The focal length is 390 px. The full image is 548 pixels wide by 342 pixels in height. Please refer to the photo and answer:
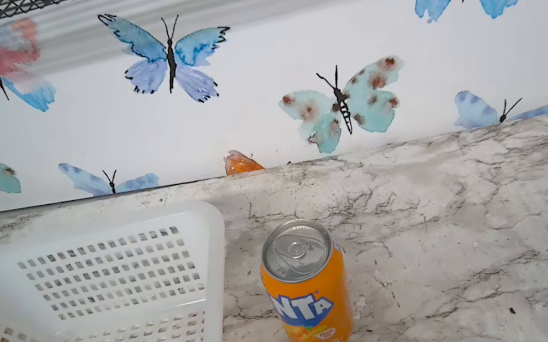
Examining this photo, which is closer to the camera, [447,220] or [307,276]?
[307,276]

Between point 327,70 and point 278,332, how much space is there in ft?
0.93

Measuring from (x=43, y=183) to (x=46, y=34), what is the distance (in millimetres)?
218

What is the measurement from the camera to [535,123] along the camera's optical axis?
46.7 centimetres

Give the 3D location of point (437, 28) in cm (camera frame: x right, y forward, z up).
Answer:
(18.2, 43.5, 14.4)

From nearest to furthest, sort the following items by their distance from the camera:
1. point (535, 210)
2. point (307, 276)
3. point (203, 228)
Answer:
point (307, 276) → point (203, 228) → point (535, 210)

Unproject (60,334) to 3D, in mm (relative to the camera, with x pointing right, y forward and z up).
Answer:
(-227, 408, -164)

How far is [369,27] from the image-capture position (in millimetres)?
439

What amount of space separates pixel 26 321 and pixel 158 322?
125 millimetres

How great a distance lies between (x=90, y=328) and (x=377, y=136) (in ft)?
1.32

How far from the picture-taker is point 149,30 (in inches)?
18.16

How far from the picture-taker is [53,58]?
0.49 m

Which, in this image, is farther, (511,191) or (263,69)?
(263,69)

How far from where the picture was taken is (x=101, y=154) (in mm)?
559

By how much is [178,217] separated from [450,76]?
0.35 meters

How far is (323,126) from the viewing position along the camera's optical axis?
51.0cm

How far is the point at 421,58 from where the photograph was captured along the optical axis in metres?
0.45

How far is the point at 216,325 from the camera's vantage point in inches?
10.39

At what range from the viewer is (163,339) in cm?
38.3

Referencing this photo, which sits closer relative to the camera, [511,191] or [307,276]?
[307,276]

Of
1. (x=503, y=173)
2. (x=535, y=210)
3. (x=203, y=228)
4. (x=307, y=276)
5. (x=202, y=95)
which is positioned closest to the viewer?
(x=307, y=276)

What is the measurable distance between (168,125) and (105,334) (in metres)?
0.25

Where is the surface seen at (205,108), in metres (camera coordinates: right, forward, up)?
(-0.085, 0.509, 0.072)
